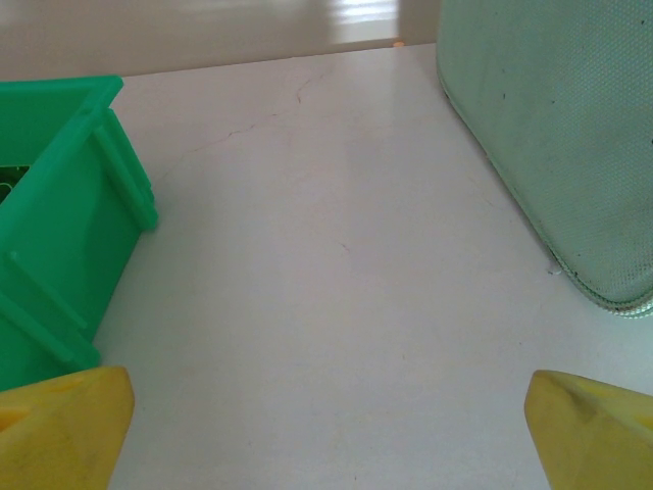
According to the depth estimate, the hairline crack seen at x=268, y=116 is 31.5 centimetres from the camera.
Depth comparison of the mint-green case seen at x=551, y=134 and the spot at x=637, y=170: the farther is the mint-green case seen at x=551, y=134.
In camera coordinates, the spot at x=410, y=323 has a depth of 18.6 centimetres.
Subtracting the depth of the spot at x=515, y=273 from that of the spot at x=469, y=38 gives 5.5 centimetres.
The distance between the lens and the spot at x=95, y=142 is 18.3 centimetres.
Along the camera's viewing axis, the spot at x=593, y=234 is 17.3 centimetres out.
